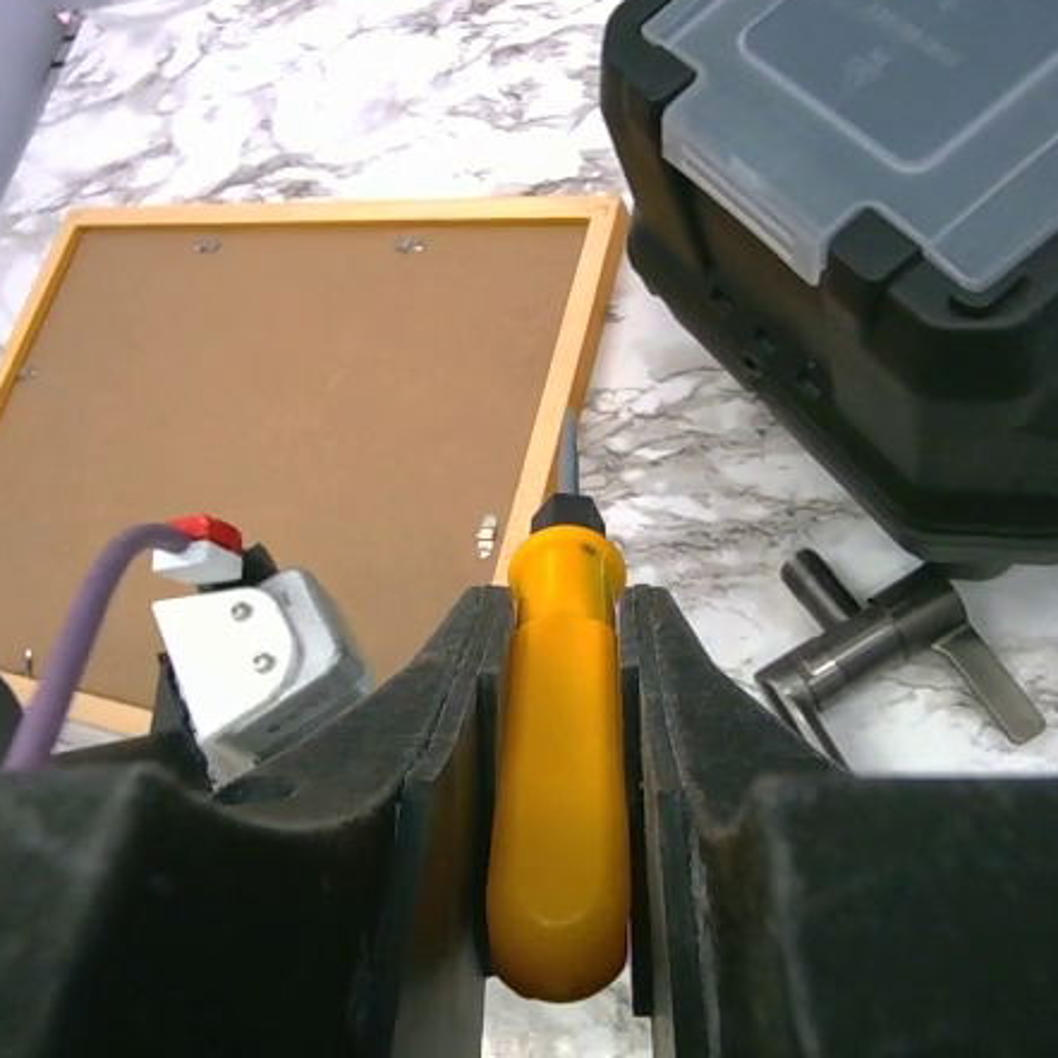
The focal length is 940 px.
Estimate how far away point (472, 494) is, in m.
0.483
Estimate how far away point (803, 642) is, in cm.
38.4
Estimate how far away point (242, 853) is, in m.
0.043
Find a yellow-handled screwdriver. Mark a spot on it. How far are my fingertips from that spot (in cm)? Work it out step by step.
Where the fingertips would meet: at (573, 613), depth ≈ 14.9 cm
Yellow-handled screwdriver: at (558, 771), depth ≈ 10.3 cm
Forward = object depth − fingertip depth = 10.3 − 14.9 = -4.6 cm
Right of the fingertips ≈ 0.0 cm
Down from the fingertips ≈ 1.1 cm
Distance = √(forward² + right² + down²) = √((-4.6)² + 0.0² + 1.1²) = 4.7 cm
